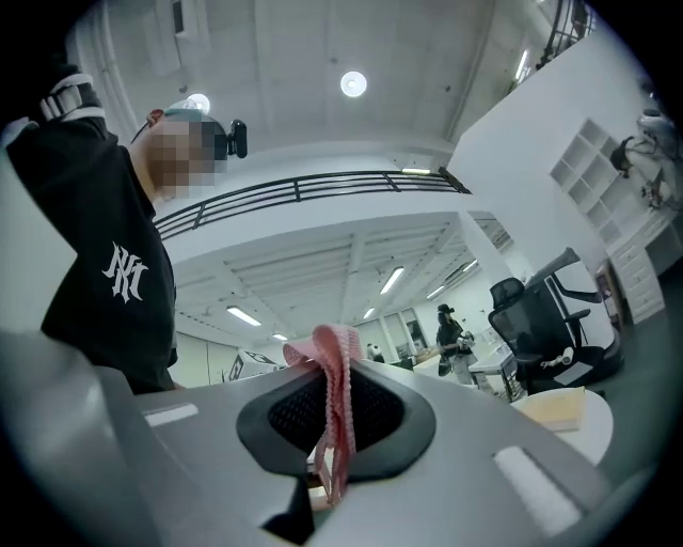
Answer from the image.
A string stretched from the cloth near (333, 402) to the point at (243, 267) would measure 2.54 m.
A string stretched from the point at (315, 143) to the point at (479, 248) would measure 3.72 m.
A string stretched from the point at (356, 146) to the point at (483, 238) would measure 3.32 m.
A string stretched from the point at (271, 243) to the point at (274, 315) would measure 2.72 m.
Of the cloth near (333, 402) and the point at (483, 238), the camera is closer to the cloth near (333, 402).
